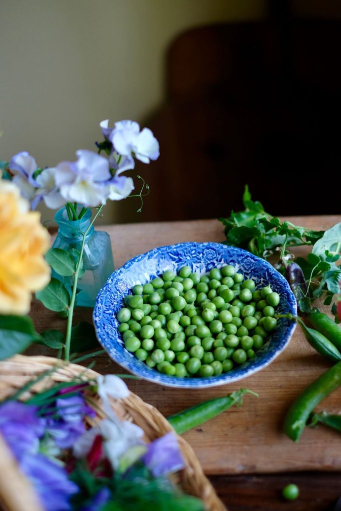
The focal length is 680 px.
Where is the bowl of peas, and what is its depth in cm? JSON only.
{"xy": [194, 314], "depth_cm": 53.7}
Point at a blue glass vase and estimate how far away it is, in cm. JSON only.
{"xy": [90, 255], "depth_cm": 56.9}
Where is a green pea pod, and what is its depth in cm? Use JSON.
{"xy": [205, 410], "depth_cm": 49.2}
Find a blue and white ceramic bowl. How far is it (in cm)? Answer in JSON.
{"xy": [200, 265], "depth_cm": 59.1}
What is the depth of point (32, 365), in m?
0.451
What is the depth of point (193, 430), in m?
0.494
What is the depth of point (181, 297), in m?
0.547
